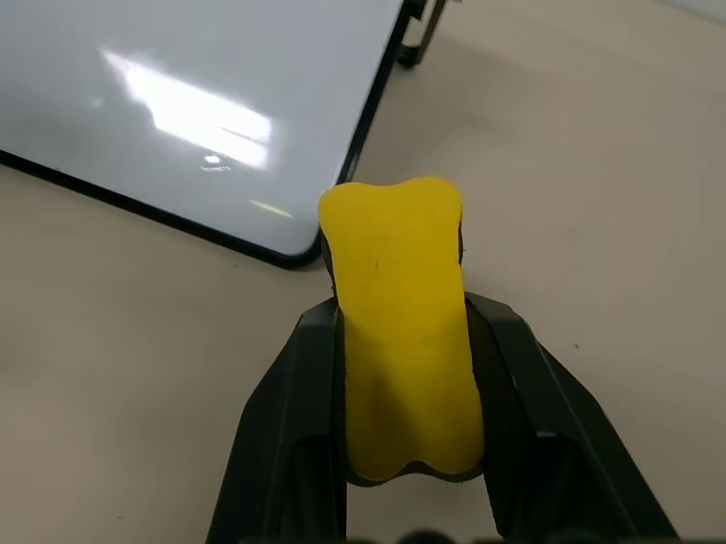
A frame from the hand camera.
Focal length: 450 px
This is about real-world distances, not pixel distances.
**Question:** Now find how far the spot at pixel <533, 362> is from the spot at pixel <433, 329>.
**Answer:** Roughly 2.0 cm

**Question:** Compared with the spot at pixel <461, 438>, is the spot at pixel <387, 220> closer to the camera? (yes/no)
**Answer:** No

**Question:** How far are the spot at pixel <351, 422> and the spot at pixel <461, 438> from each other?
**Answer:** Roughly 1.9 cm

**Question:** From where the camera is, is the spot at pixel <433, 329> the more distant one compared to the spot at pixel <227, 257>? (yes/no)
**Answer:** No

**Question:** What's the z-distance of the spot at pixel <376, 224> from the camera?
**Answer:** Roughly 9.5 cm

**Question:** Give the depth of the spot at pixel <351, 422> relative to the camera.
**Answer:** Roughly 7.7 cm

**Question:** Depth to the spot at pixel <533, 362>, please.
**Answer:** Roughly 6.8 cm

